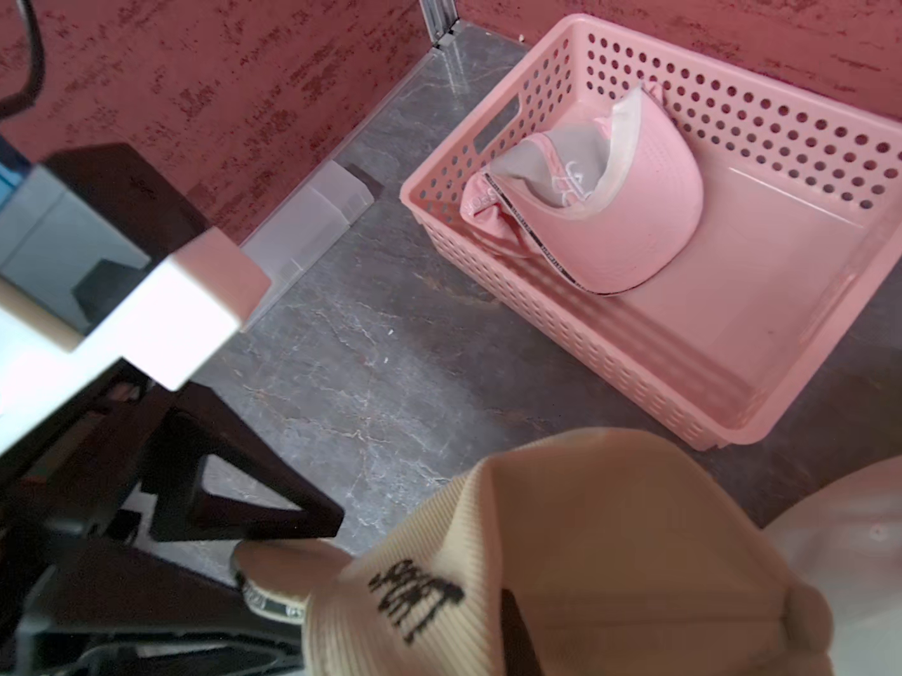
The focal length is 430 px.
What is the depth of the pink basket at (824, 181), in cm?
35.4
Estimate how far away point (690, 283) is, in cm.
38.3
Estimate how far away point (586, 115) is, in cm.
47.8
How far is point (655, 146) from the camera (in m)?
0.39
